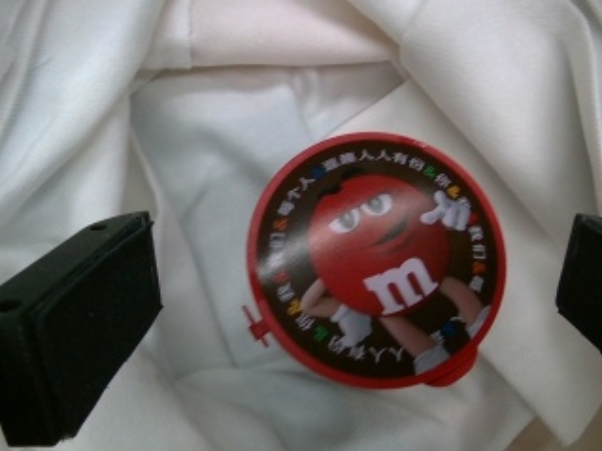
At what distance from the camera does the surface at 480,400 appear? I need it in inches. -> 6.1
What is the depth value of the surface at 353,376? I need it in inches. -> 3.6
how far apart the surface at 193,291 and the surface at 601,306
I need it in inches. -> 5.7
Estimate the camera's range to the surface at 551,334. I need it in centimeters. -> 14.8
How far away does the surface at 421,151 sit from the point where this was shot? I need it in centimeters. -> 10.6
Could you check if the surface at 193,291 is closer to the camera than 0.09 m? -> No.
